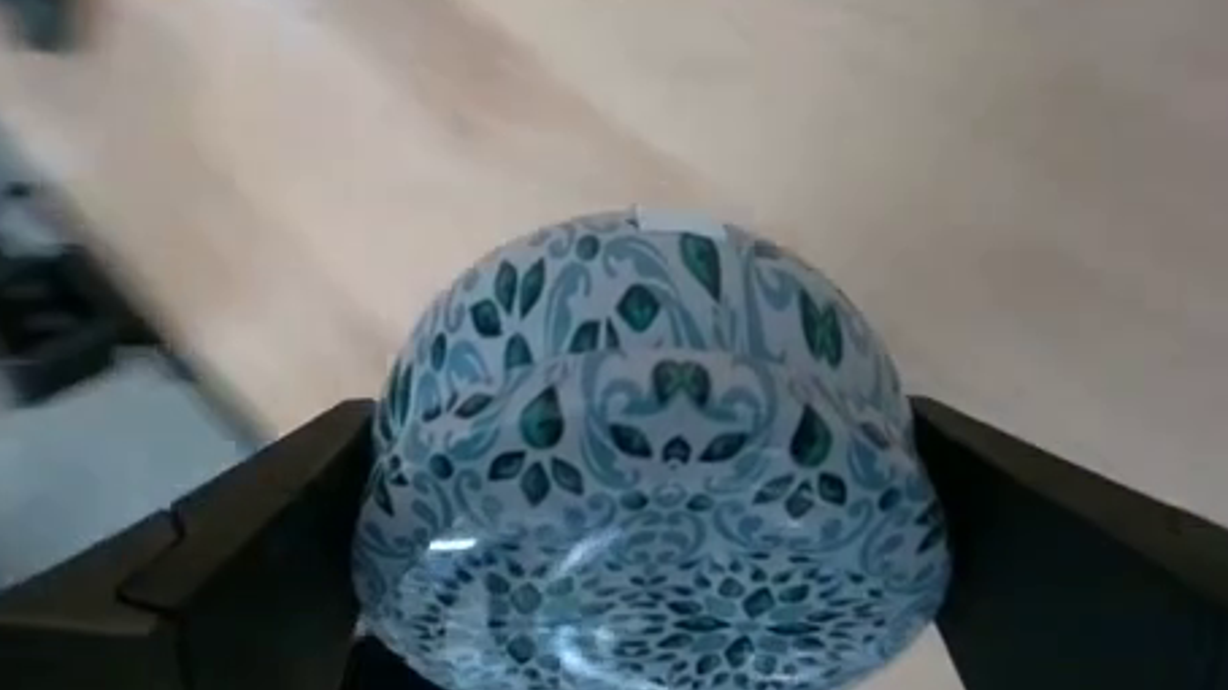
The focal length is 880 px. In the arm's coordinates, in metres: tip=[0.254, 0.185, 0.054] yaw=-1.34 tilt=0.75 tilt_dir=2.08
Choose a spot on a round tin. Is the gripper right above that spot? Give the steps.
Round tin: pixel (645, 480)
Spot straight below the gripper: (627, 430)
Error right in the image ~ 0.016 m
Error up in the image ~ 0.017 m, ignoring height (the point only appears below the landing spot because of the viewpoint)
Image right, in the arm's axes = (cos(yaw), sin(yaw)) = (cos(-1.34), sin(-1.34)) = (0.229, -0.973)
Image up, in the arm's axes = (-sin(yaw), cos(yaw)) = (0.973, 0.229)
Move = error right * image right + error up * image up = 0.016 * (0.229, -0.973) + 0.017 * (0.973, 0.229) = (0.020, -0.012) m
Goal = tip + move = (0.254, 0.185) + (0.020, -0.012) = (0.274, 0.173) m
Length of the move = sqrt(0.020**2 + (-0.012)**2) = 0.023 m
Lined up (within 0.02 m)? 0.023 >= 0.02, so no
